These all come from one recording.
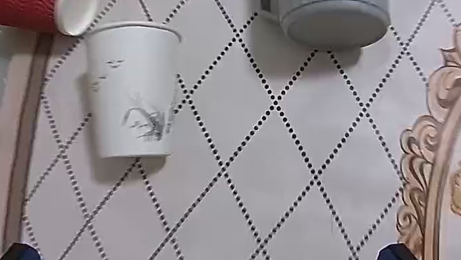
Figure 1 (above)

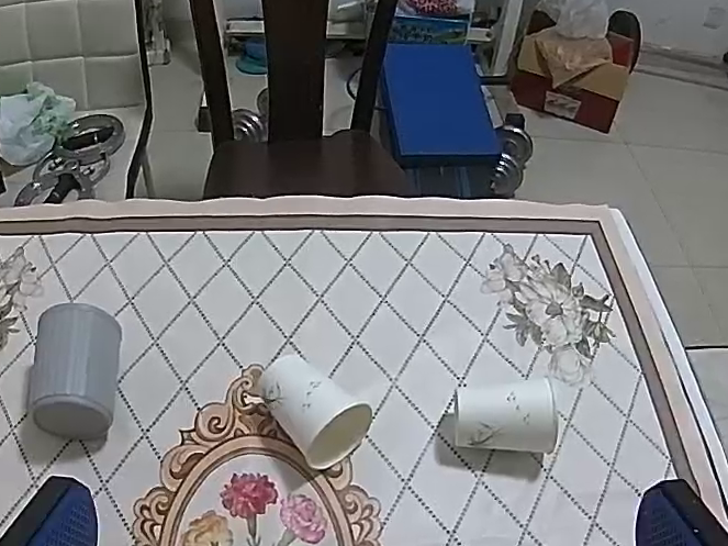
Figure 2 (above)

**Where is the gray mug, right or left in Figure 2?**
left

